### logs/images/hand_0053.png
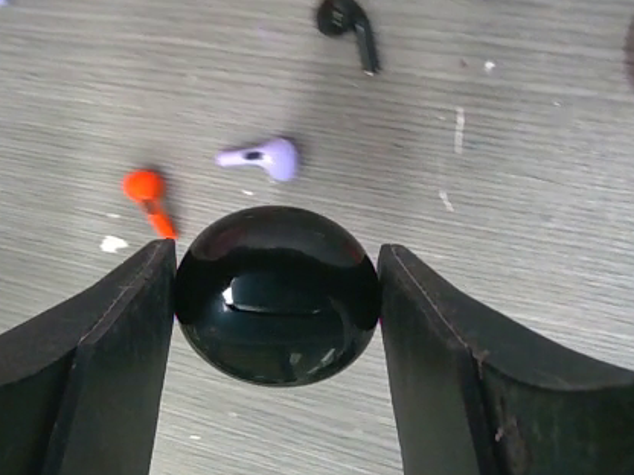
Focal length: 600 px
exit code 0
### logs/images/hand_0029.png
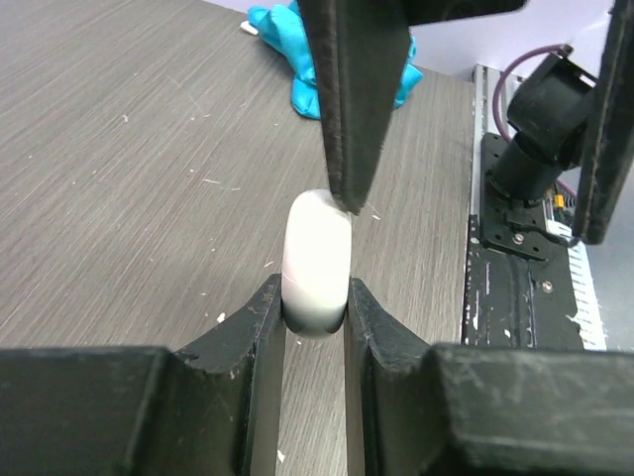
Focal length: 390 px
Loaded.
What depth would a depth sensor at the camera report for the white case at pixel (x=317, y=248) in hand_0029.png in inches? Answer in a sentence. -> The white case at pixel (x=317, y=248) in hand_0029.png is at a depth of 4.5 inches.
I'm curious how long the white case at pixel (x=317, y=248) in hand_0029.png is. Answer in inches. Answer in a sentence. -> The real-world length of the white case at pixel (x=317, y=248) in hand_0029.png comes to approximately 1.8 inches.
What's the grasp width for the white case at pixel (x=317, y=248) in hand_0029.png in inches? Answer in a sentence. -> Edge to edge, the white case at pixel (x=317, y=248) in hand_0029.png spans 0.8 inches.
